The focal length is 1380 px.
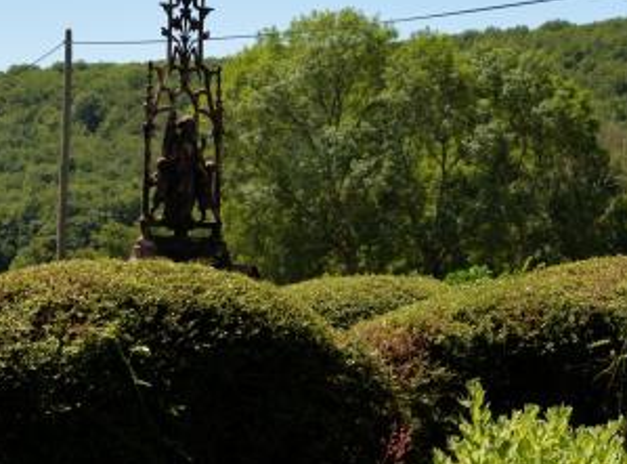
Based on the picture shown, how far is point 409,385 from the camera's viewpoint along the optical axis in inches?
213

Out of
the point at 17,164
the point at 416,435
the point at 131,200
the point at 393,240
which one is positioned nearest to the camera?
the point at 416,435

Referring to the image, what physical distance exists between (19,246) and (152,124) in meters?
59.9

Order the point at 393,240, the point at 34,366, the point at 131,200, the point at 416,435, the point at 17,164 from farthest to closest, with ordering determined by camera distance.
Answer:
the point at 17,164 → the point at 131,200 → the point at 393,240 → the point at 416,435 → the point at 34,366

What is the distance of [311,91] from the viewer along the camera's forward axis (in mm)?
42507

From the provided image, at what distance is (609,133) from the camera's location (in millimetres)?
55365

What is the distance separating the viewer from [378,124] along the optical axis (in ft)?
138

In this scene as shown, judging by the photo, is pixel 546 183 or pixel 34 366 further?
pixel 546 183

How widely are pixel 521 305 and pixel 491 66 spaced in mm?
37302

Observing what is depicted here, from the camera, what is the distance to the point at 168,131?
482 inches

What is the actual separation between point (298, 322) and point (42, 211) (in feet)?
216

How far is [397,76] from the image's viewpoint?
4189 centimetres

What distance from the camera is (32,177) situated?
70.1m

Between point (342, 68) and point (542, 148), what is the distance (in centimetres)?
659

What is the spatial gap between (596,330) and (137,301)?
1.93m

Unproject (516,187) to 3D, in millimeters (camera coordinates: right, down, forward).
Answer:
(6062, -1309, 40856)

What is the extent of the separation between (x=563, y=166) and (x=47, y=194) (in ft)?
110

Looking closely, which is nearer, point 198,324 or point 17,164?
point 198,324

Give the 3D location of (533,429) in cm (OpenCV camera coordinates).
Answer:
(70, 63, 436)

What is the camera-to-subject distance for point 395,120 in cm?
4181

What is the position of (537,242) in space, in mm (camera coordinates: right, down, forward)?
(6688, 319, 40863)

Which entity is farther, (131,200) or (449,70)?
(131,200)

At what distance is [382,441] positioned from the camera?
483 cm
